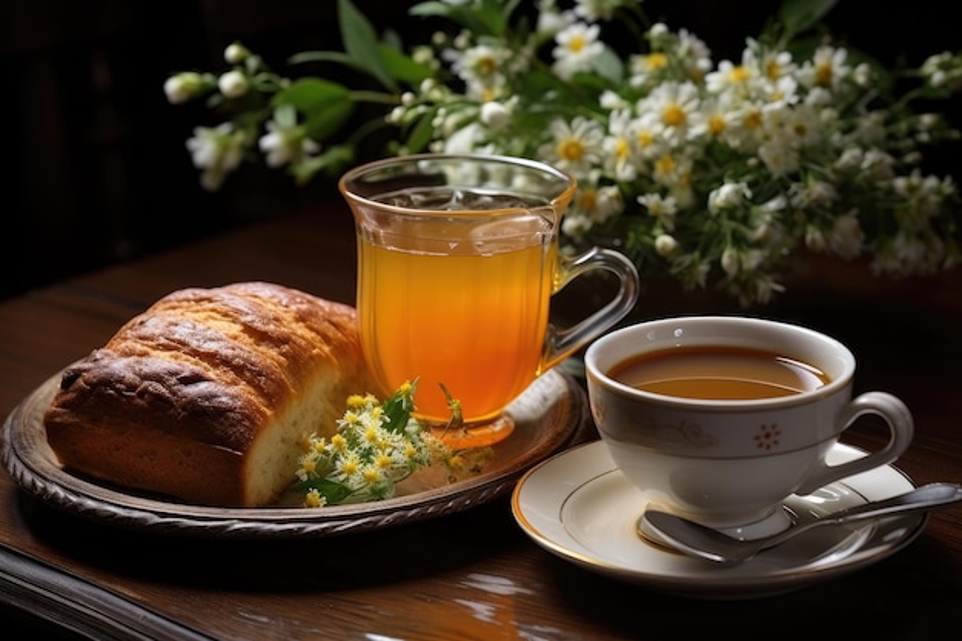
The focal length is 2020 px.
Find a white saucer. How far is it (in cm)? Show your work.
Location: (613, 543)
Edge pixels: (515, 518), (912, 540)
Apparent span = √((912 − 515)² + (540 − 518)²) = 398 px
Actual span ≈ 14.1 cm
Depth = focal length × actual span / apparent span = 2020 × 14.1 / 398 = 71.6 cm
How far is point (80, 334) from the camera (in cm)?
99.1
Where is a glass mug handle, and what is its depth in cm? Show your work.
Location: (600, 317)
Edge pixels: (546, 369), (620, 254)
Apparent span = √((620 − 546)² + (369 − 254)²) = 137 px
Actual span ≈ 5.8 cm
Depth = focal length × actual span / apparent span = 2020 × 5.8 / 137 = 85.5 cm
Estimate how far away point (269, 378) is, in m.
0.793
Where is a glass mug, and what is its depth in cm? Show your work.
Location: (467, 283)
Edge pixels: (437, 154), (504, 437)
Apparent span = √((504 − 437)² + (437 − 154)²) = 291 px
Actual span ≈ 12.1 cm
Depth = focal length × actual span / apparent span = 2020 × 12.1 / 291 = 84.0 cm
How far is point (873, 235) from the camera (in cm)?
100.3
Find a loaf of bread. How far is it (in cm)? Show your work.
Location: (211, 394)
Edge pixels: (51, 446), (358, 345)
Apparent span = √((358 − 51)² + (446 − 345)²) = 323 px
Actual span ≈ 12.6 cm
Depth = focal length × actual span / apparent span = 2020 × 12.6 / 323 = 78.8 cm
